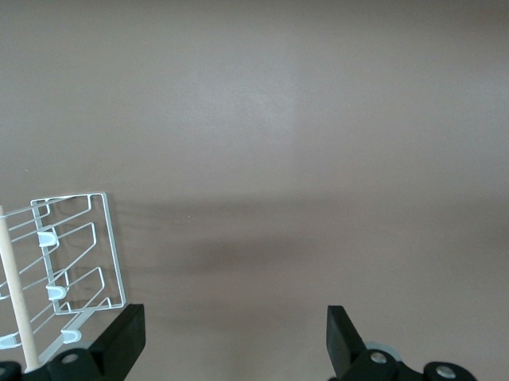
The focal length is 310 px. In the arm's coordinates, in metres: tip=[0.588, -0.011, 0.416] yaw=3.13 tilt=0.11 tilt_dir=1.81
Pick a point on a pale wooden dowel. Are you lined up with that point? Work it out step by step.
Pale wooden dowel: pixel (5, 245)
Spot straight below the gripper: (245, 184)
Error right in the picture: about -0.318 m
Error up in the picture: about -0.046 m
Picture right, in the arm's axes = (cos(yaw), sin(yaw)) = (cos(3.13), sin(3.13)) = (-1.000, 0.012)
Picture up, in the arm's axes = (-sin(yaw), cos(yaw)) = (-0.012, -1.000)
Move = error right * picture right + error up * picture up = -0.318 * (-1.000, 0.012) + (-0.046) * (-0.012, -1.000) = (0.319, 0.042) m
Target = tip + move = (0.588, -0.011) + (0.319, 0.042) = (0.907, 0.031) m
Length of the move = sqrt(0.319^2 + 0.042^2) = 0.322 m
Lined up (within 0.02 m)? 0.322 >= 0.02, so no
